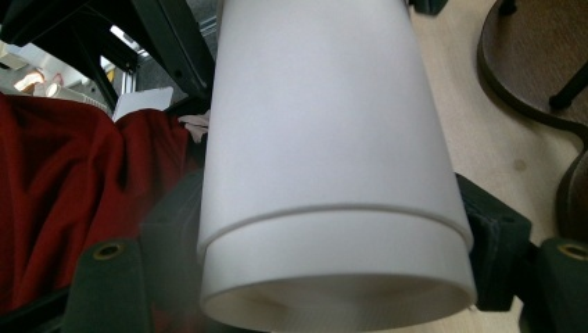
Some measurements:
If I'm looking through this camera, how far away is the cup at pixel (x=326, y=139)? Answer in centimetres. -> Roughly 5.7 cm.
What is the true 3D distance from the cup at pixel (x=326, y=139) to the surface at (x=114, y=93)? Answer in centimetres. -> ~157.1 cm
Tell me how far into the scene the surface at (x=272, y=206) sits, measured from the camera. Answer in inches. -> 2.1 in.
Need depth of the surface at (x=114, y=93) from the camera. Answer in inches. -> It's about 53.5 in away.
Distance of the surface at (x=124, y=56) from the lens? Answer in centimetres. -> I'd say 145.4 cm.
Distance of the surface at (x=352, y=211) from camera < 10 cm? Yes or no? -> yes
